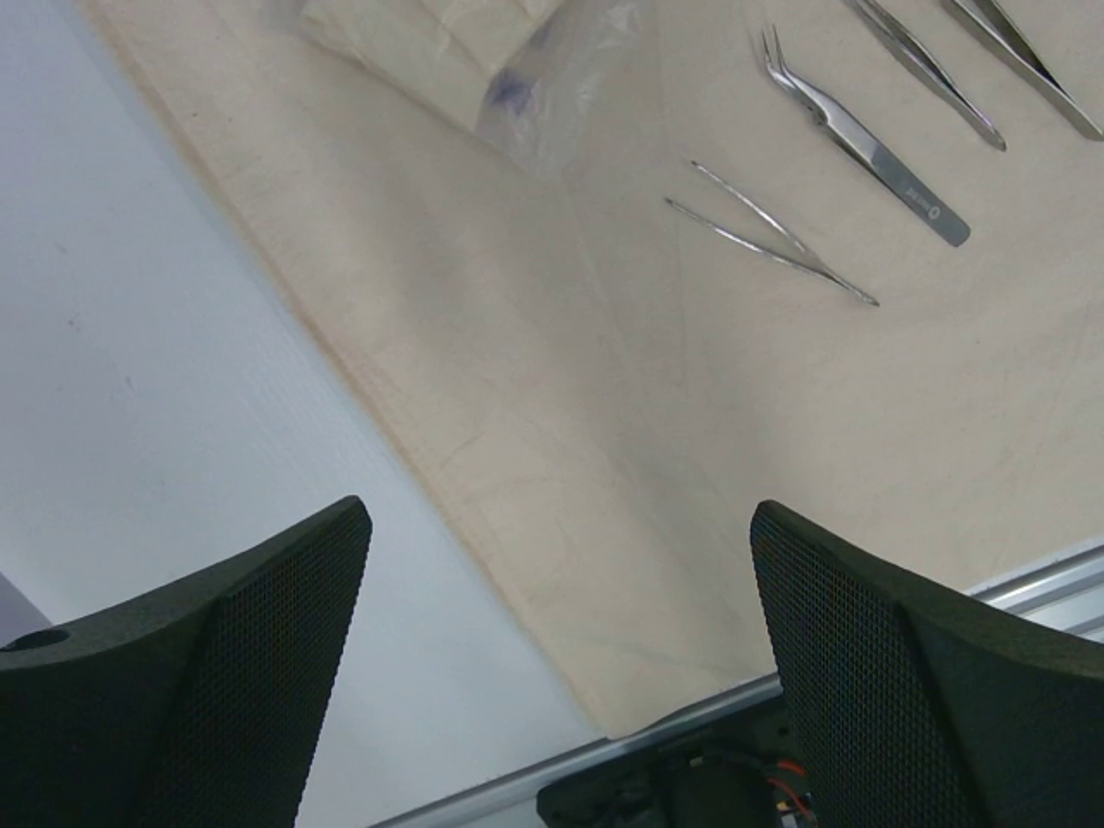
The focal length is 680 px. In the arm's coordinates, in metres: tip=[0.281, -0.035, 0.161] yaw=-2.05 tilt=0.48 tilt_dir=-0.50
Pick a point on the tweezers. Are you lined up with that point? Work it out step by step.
Tweezers: at (815, 268)
Going straight down, the gripper lands at: (556, 338)
Offset right in the picture ≈ 0.106 m
Offset up in the picture ≈ 0.029 m
Picture right, in the arm's axes = (cos(yaw), sin(yaw)) = (cos(-2.05), sin(-2.05)) = (-0.461, -0.887)
Picture up, in the arm's axes = (-sin(yaw), cos(yaw)) = (0.887, -0.461)
Move = offset right × picture right + offset up × picture up = 0.106 × (-0.461, -0.887) + 0.029 × (0.887, -0.461) = (-0.023, -0.107) m
Goal = tip + move = (0.281, -0.035) + (-0.023, -0.107) = (0.258, -0.142) m
Length of the move = √((-0.023)² + (-0.107)²) = 0.109 m
Lined up (within 0.02 m)? 0.109 ≥ 0.02, so no
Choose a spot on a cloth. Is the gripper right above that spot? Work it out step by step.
Cloth: at (595, 378)
Going straight down, the gripper lands at: (556, 338)
Offset right in the picture ≈ 0.017 m
Offset up in the picture ≈ -0.018 m
Picture right, in the arm's axes = (cos(yaw), sin(yaw)) = (cos(-2.05), sin(-2.05)) = (-0.461, -0.887)
Picture up, in the arm's axes = (-sin(yaw), cos(yaw)) = (0.887, -0.461)
Move = offset right × picture right + offset up × picture up = 0.017 × (-0.461, -0.887) + (-0.018) × (0.887, -0.461) = (-0.024, -0.007) m
Goal = tip + move = (0.281, -0.035) + (-0.024, -0.007) = (0.257, -0.042) m
Length of the move = √((-0.024)² + (-0.007)²) = 0.025 m
Lined up (within 0.02 m)? 0.025 ≥ 0.02, so no
